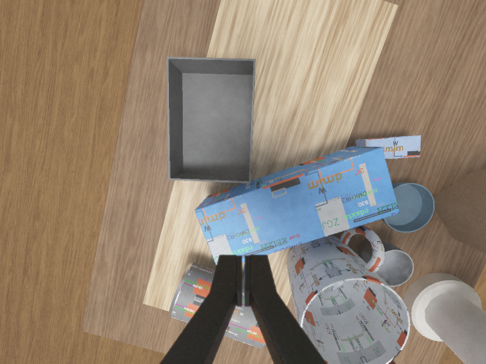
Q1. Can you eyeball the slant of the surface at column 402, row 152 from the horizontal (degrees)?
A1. 0 deg

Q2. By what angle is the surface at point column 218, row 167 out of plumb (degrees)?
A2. 90 deg

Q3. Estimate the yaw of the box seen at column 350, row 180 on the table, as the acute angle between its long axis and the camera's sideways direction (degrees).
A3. 20 deg

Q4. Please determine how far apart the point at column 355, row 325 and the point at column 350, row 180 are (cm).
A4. 16.8 centimetres

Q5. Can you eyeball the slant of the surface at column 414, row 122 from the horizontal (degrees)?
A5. 0 deg

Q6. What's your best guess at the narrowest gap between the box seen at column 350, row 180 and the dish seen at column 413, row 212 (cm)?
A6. 1.3 centimetres

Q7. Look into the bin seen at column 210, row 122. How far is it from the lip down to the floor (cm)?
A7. 4.7 centimetres

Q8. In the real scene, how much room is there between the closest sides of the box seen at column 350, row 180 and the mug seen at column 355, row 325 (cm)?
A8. 1.1 centimetres

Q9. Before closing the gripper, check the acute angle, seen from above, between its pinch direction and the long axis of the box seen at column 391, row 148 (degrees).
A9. 4 deg

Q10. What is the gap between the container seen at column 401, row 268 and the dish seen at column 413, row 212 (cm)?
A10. 1.7 centimetres

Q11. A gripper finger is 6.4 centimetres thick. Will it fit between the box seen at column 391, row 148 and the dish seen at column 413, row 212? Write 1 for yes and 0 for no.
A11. 0

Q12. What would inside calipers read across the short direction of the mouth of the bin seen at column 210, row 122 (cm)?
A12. 8.8 centimetres

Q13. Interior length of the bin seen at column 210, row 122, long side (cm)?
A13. 12.5 centimetres

